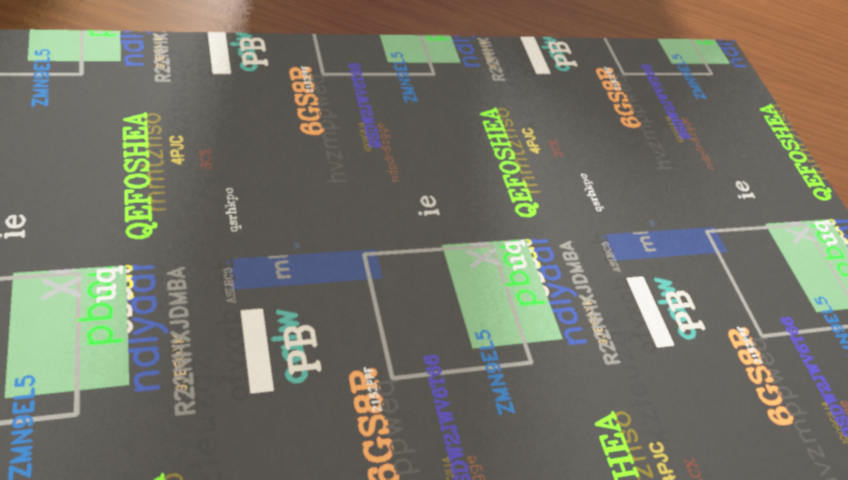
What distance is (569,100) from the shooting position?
239mm

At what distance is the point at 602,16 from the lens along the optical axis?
303mm

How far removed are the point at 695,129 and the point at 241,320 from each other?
0.146 m

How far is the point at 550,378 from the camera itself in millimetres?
180

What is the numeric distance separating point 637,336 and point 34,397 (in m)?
0.129

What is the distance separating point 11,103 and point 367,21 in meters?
0.118

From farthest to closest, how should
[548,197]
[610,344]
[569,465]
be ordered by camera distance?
[548,197]
[610,344]
[569,465]

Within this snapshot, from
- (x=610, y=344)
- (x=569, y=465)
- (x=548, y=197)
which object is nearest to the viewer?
(x=569, y=465)

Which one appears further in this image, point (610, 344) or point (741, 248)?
point (741, 248)

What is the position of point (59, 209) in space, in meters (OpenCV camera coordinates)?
(-0.080, -0.007, 0.181)

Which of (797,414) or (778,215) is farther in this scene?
(778,215)

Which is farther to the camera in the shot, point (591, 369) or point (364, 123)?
point (364, 123)

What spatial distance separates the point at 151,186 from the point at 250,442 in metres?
0.067

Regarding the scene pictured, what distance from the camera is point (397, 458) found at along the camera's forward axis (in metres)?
0.162

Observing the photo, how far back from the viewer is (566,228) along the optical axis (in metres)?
0.208

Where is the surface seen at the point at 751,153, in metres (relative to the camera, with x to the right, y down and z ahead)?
(0.096, -0.025, 0.241)

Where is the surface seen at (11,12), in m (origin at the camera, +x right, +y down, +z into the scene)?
(-0.122, -0.067, 0.242)

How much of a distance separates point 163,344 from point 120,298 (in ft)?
0.047

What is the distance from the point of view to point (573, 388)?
0.180 meters

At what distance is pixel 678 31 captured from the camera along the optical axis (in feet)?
1.009

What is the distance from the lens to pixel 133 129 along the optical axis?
19.9 centimetres

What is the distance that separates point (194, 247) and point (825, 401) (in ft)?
0.490

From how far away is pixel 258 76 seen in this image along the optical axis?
21.9 centimetres
